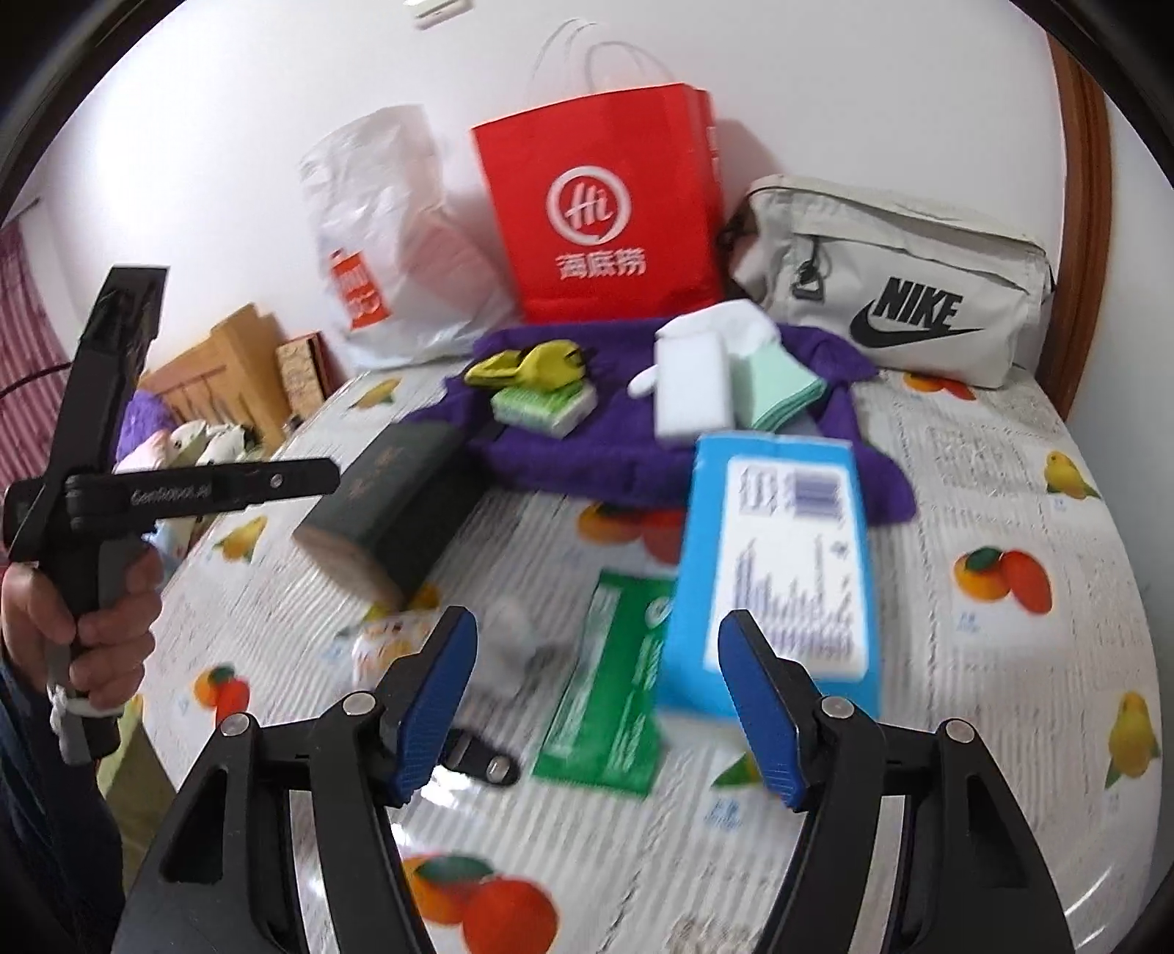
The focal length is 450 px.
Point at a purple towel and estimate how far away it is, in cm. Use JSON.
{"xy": [613, 459], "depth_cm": 28.2}
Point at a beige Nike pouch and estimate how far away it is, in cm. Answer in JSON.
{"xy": [931, 286], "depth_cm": 29.5}
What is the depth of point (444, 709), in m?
0.087
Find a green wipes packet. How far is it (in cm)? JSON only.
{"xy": [601, 737], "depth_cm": 19.4}
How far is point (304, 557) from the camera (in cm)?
32.0
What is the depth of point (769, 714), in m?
0.079
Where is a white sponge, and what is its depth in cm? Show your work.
Location: (695, 398)
Endpoints: (655, 390), (731, 384)
Span in pixels = sqrt((731 - 655)**2 + (390 - 384)**2) = 76 px
Physical span ~ 5.4 cm
Distance from the camera = focal length * physical span / span in pixels = 450 * 5.4 / 76 = 32.0 cm
